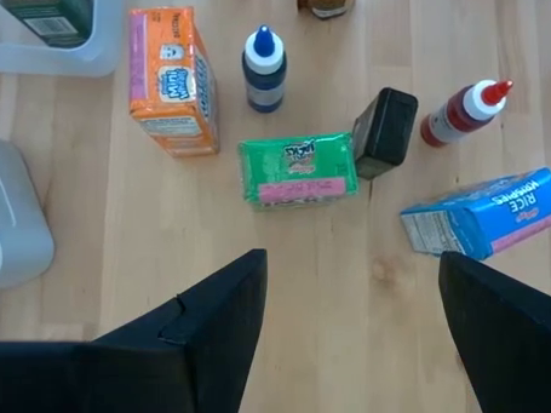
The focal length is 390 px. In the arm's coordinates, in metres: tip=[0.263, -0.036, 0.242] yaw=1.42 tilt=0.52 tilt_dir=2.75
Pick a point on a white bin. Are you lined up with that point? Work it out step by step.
White bin: at (1, 239)
Where the gripper would land: (291, 261)
Error right in the picture ~ -0.200 m
Error up in the picture ~ 0.015 m
Picture right, in the arm's axes = (cos(yaw), sin(yaw)) = (cos(1.42), sin(1.42)) = (0.150, 0.989)
Picture up, in the arm's axes = (-sin(yaw), cos(yaw)) = (-0.989, 0.150)
Move = error right * picture right + error up * picture up = -0.200 * (0.150, 0.989) + 0.015 * (-0.989, 0.150) = (-0.045, -0.196) m
Target = tip + move = (0.263, -0.036) + (-0.045, -0.196) = (0.218, -0.232) m
Distance to move = sqrt((-0.045)**2 + (-0.196)**2) = 0.201 m
Lined up (within 0.02 m)? 0.201 >= 0.02, so no
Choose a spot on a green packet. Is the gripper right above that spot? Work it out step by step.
Green packet: at (297, 168)
Where the gripper would land: (291, 261)
Error right in the picture ~ -0.006 m
Error up in the picture ~ 0.057 m
Picture right, in the arm's axes = (cos(yaw), sin(yaw)) = (cos(1.42), sin(1.42)) = (0.150, 0.989)
Picture up, in the arm's axes = (-sin(yaw), cos(yaw)) = (-0.989, 0.150)
Move = error right * picture right + error up * picture up = -0.006 * (0.150, 0.989) + 0.057 * (-0.989, 0.150) = (-0.057, 0.003) m
Target = tip + move = (0.263, -0.036) + (-0.057, 0.003) = (0.206, -0.033) m
Distance to move = sqrt((-0.057)**2 + 0.003**2) = 0.057 m
Lined up (within 0.02 m)? 0.057 >= 0.02, so no
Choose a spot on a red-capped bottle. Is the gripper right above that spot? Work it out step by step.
Red-capped bottle: at (475, 104)
Where the gripper would land: (291, 261)
Error right in the picture ~ 0.131 m
Error up in the picture ~ 0.116 m
Picture right, in the arm's axes = (cos(yaw), sin(yaw)) = (cos(1.42), sin(1.42)) = (0.150, 0.989)
Picture up, in the arm's axes = (-sin(yaw), cos(yaw)) = (-0.989, 0.150)
Move = error right * picture right + error up * picture up = 0.131 * (0.150, 0.989) + 0.116 * (-0.989, 0.150) = (-0.095, 0.147) m
Target = tip + move = (0.263, -0.036) + (-0.095, 0.147) = (0.168, 0.111) m
Distance to move = sqrt((-0.095)**2 + 0.147**2) = 0.175 m
Lined up (within 0.02 m)? 0.175 >= 0.02, so no
